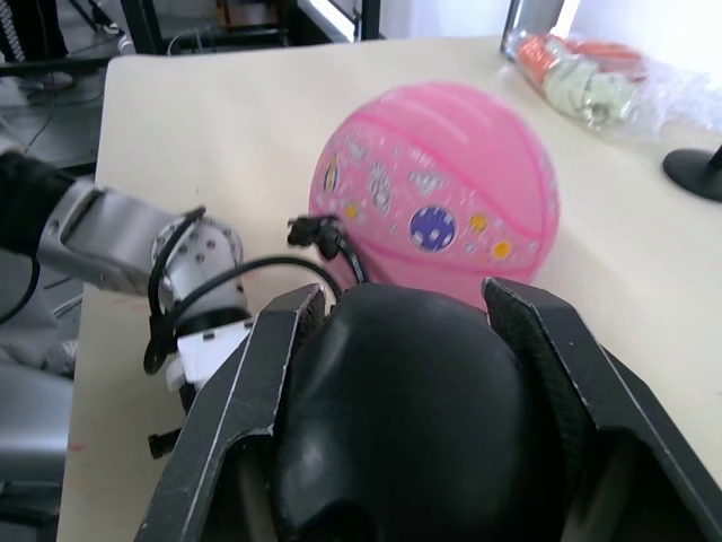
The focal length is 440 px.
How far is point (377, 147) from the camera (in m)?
0.260
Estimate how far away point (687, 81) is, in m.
0.553
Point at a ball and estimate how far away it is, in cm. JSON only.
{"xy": [434, 175], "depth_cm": 24.6}
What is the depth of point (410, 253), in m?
0.253
